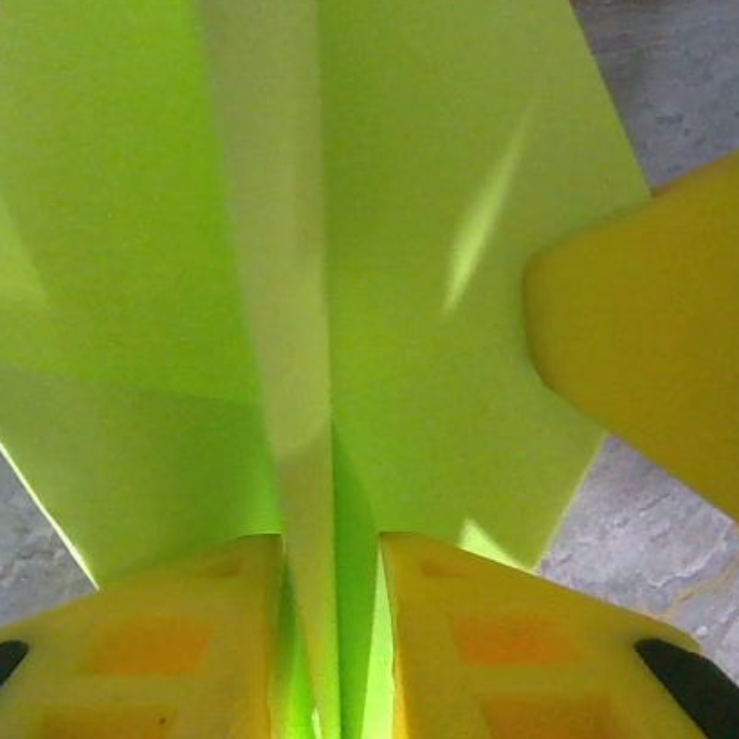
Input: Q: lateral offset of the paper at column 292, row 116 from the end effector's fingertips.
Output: My estimate is 5 millimeters left.
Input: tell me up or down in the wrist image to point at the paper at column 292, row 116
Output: That's a move up.
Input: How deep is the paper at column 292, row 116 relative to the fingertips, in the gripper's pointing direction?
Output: 20 millimeters along the approach axis.
